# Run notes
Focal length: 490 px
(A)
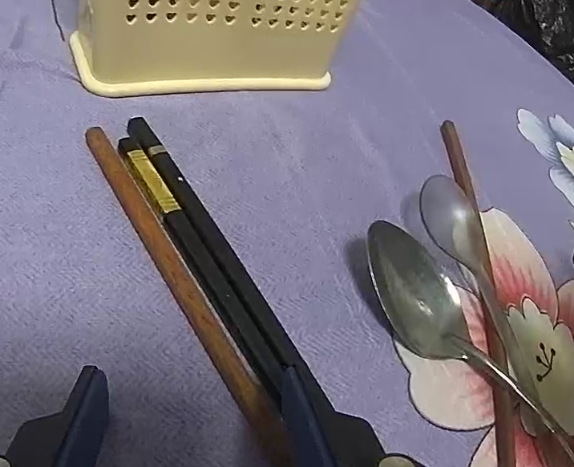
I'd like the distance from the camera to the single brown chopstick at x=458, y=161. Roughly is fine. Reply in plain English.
The picture puts the single brown chopstick at x=458, y=161 at a depth of 10 inches.

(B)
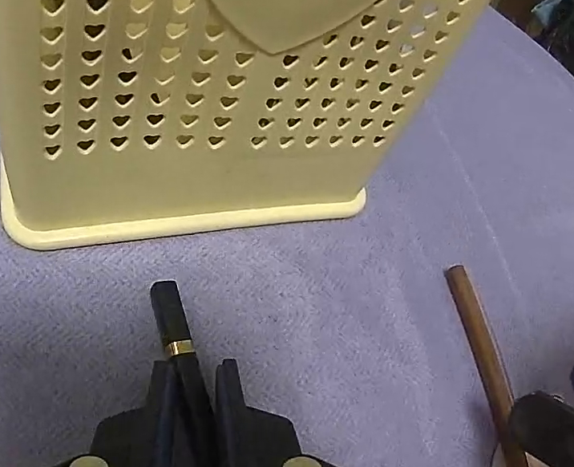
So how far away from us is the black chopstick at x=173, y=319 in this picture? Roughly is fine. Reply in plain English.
The scene depth at the black chopstick at x=173, y=319 is 5 inches.

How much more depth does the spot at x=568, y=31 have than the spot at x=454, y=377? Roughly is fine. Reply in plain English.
In this image, the spot at x=568, y=31 is behind the spot at x=454, y=377 by roughly 19 inches.

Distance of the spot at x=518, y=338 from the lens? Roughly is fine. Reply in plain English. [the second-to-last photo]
The spot at x=518, y=338 sits 7 inches from the camera.

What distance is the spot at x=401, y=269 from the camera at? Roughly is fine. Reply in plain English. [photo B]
Relative to the camera, the spot at x=401, y=269 sits at a depth of 7 inches.

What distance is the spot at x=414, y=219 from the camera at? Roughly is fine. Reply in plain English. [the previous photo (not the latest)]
The spot at x=414, y=219 has a depth from the camera of 8 inches.

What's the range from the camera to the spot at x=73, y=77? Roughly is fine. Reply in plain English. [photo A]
From the lens, the spot at x=73, y=77 is about 8 inches away.

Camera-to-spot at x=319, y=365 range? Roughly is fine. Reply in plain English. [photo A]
Judging by eye, the spot at x=319, y=365 is 6 inches from the camera.

